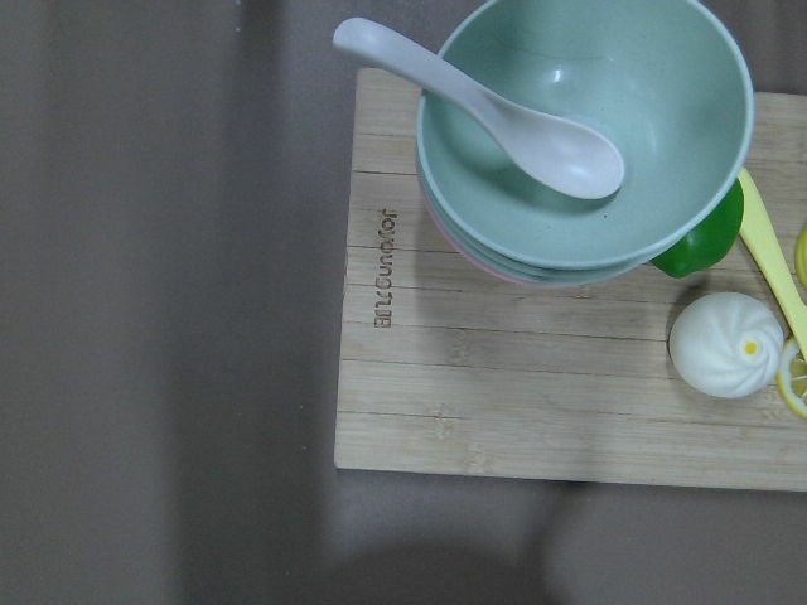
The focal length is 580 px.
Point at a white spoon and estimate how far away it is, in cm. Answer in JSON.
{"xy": [568, 156], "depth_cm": 28.7}
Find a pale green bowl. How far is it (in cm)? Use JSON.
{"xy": [651, 72], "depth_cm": 27.5}
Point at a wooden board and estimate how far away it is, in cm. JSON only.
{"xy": [486, 374], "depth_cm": 35.0}
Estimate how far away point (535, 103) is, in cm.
29.9
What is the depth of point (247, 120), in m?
0.361
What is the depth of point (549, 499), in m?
0.356
